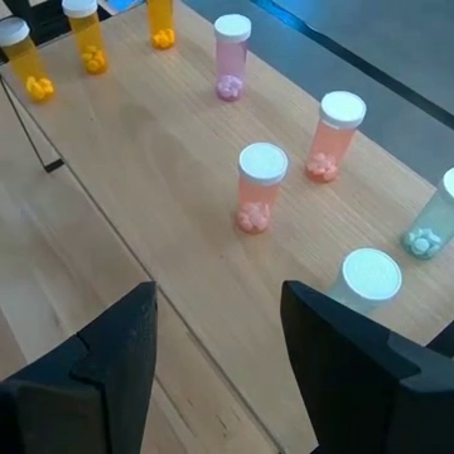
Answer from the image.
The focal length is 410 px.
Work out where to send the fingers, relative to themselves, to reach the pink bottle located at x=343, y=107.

right: 0.08 metres, up: 0.04 metres and forward: 0.16 metres

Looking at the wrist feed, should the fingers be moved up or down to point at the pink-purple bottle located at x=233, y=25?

up

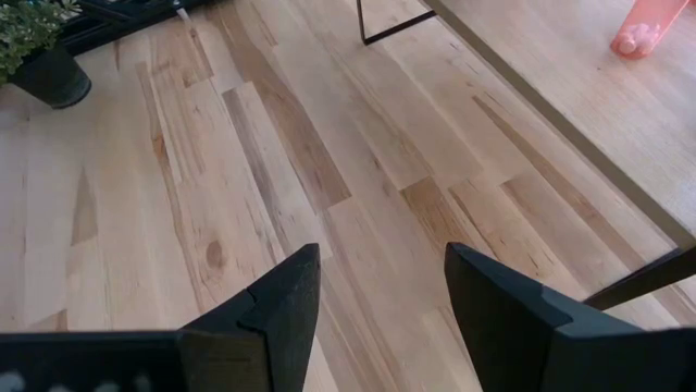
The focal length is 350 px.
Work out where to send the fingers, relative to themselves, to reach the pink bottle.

right: 0.17 metres, up: 0.07 metres and forward: 0.14 metres

